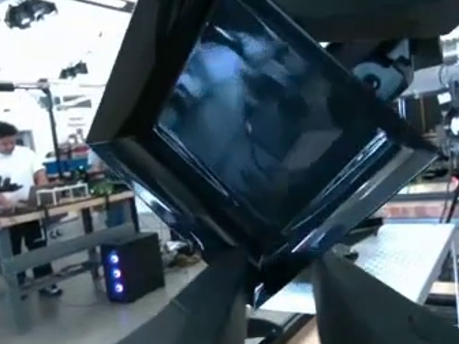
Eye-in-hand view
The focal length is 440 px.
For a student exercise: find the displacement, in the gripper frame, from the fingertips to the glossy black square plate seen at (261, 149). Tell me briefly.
Estimate: 0.3 inches left, 1.1 inches up and 0.5 inches forward.
